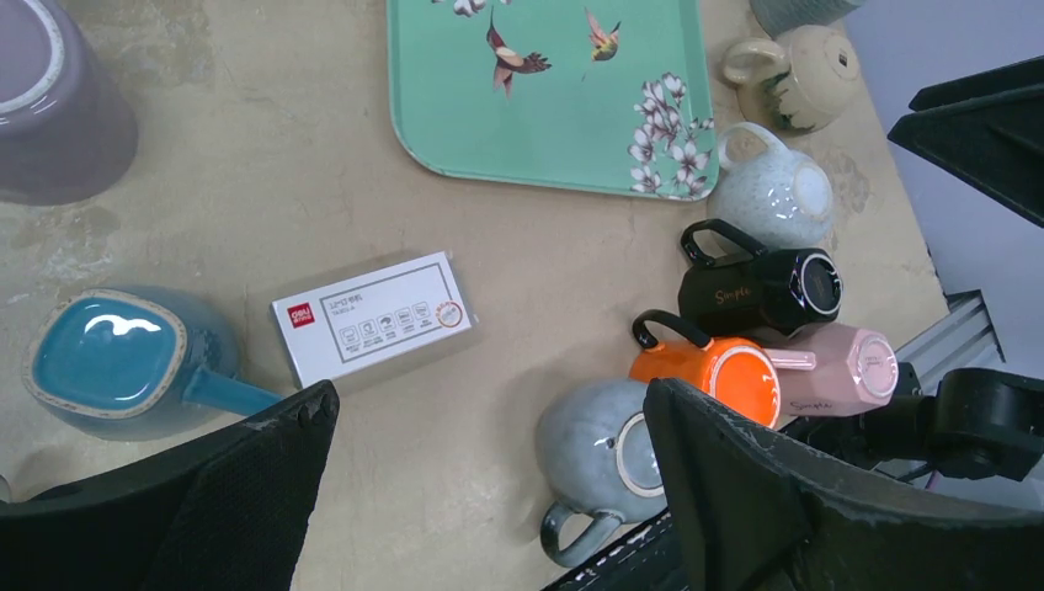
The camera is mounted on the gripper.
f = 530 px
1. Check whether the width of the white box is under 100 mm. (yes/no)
yes
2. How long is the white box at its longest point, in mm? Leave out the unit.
109
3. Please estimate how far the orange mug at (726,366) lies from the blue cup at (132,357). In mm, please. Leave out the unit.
346
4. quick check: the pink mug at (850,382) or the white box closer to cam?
white box
